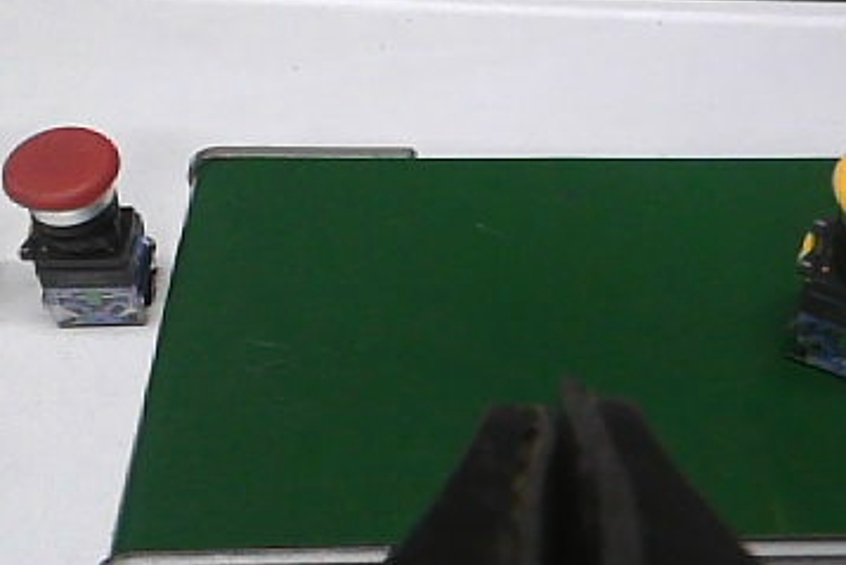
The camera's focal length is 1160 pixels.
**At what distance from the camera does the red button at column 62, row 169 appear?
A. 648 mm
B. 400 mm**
B

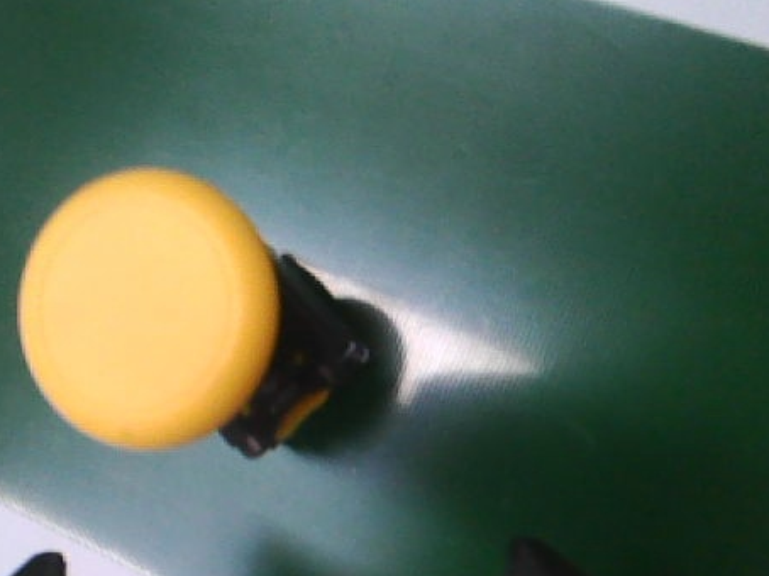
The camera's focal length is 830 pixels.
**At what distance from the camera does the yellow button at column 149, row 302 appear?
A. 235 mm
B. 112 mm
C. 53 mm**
B

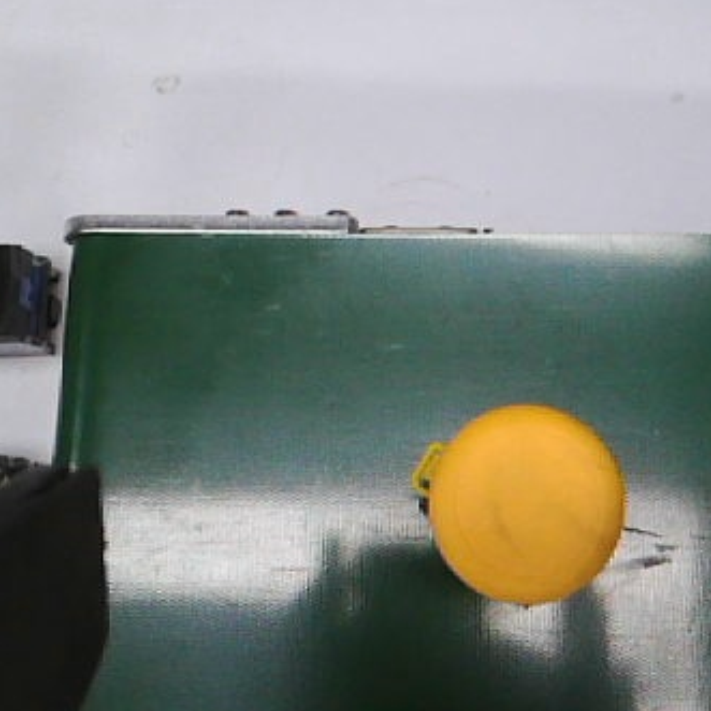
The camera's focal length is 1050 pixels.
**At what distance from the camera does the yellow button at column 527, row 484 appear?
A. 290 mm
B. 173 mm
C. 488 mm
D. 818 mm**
B

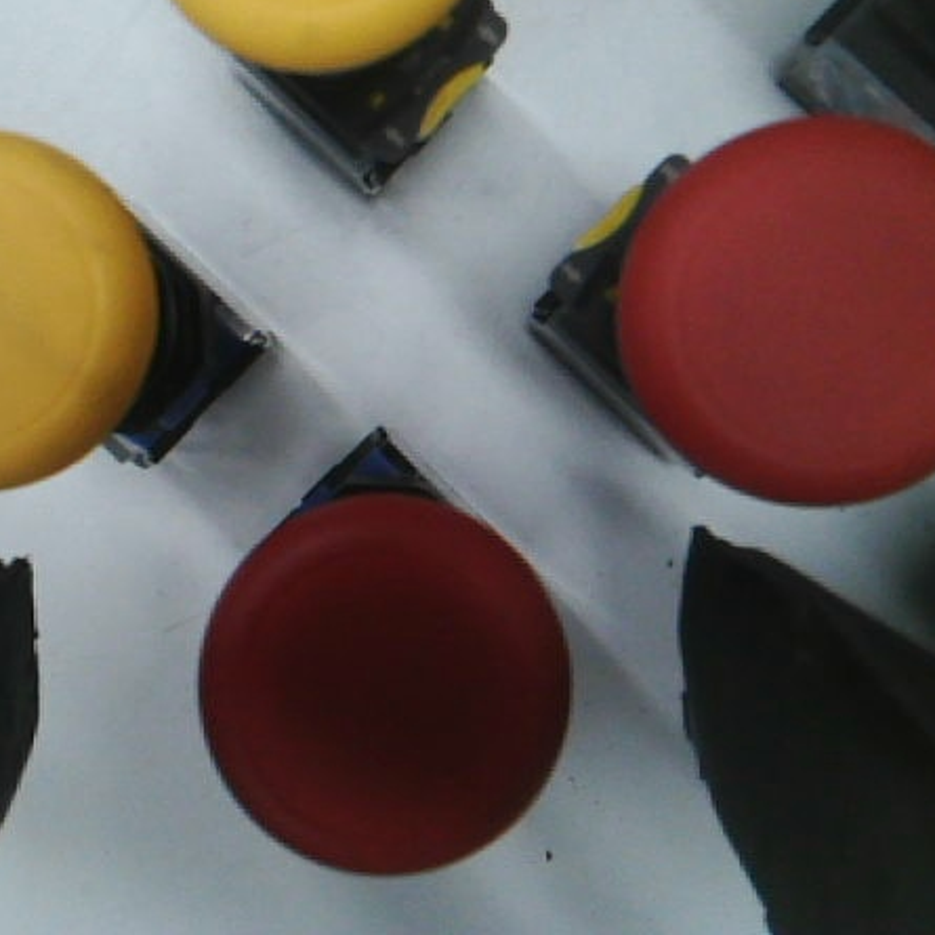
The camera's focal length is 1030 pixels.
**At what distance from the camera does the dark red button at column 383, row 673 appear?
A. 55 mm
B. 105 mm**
B

